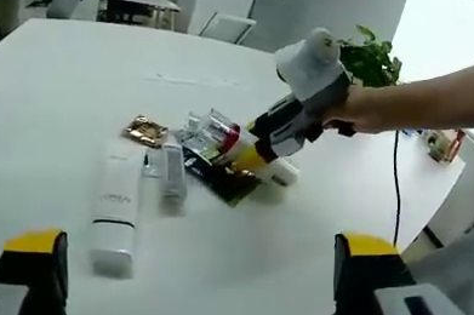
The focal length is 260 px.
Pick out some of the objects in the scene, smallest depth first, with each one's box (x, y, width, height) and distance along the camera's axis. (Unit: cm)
1. small white tube: [160, 139, 27, 67], 29.6 cm
2. black packet: [182, 145, 79, 62], 35.1 cm
3. small white tube: [255, 158, 44, 29], 35.3 cm
4. gold foil packet: [122, 115, 47, 33], 40.6 cm
5. green potted plant: [338, 25, 64, 62], 84.0 cm
6. gray chair: [199, 12, 57, 33], 136.5 cm

